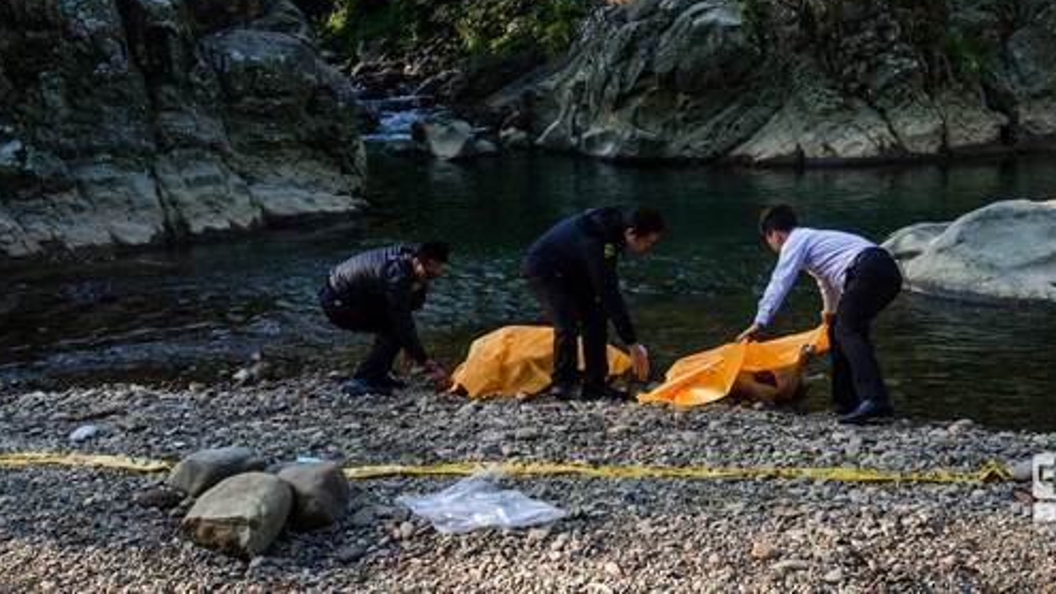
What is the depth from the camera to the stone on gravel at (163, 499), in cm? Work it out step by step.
Edge pixels: (137, 494), (183, 500)
Physical size across the view: about 21.7 cm
Apparent size = sqrt((183 - 137)^2 + (500 - 494)^2) = 46 px
Focal length: about 1530 px
Depth = focal length * physical size / apparent size = 1530 * 21.7 / 46 = 721.8 cm
